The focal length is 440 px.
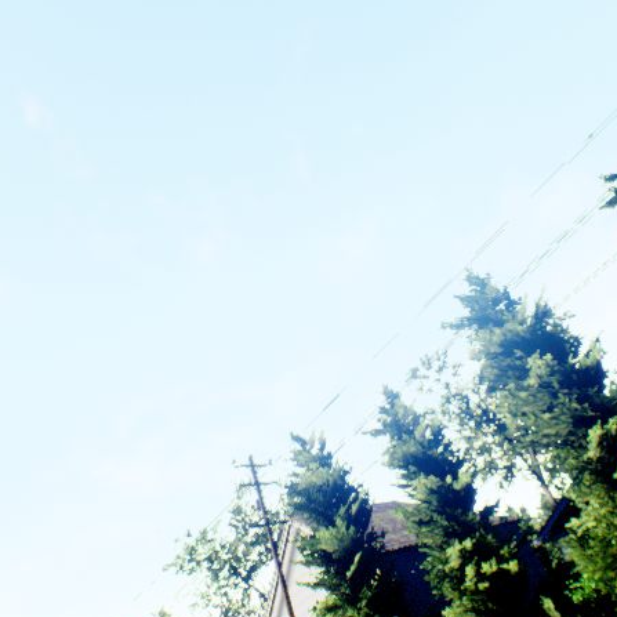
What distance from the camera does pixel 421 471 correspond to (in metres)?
15.9

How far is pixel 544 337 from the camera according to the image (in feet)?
42.9

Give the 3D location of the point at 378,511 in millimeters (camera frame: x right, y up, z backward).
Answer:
(4964, -13833, -31035)

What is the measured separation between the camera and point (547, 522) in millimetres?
15643

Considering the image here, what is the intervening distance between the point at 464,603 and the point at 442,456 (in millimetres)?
4022

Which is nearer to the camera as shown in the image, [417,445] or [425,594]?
[417,445]

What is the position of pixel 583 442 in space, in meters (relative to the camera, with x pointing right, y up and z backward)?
(7.48, -3.60, -11.99)

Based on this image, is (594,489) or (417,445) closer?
(594,489)

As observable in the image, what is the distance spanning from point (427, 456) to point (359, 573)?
612 centimetres

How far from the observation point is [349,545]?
17.8m

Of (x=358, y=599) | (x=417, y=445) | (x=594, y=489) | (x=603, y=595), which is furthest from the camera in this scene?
(x=603, y=595)

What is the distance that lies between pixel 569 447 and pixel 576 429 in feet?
1.88

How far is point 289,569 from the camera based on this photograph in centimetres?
2779

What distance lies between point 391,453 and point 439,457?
75.2 inches

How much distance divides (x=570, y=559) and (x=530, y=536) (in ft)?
51.7

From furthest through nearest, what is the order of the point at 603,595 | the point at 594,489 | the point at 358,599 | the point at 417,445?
the point at 603,595 > the point at 358,599 > the point at 417,445 > the point at 594,489

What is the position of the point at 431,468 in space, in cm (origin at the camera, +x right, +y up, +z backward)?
(440, -561, -1582)

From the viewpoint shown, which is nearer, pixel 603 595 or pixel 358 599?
pixel 358 599

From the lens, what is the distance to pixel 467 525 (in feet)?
46.9

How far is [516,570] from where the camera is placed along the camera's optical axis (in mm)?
12907

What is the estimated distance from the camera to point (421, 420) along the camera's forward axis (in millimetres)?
16119

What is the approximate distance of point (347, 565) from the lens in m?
17.7

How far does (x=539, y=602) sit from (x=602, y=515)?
326 centimetres
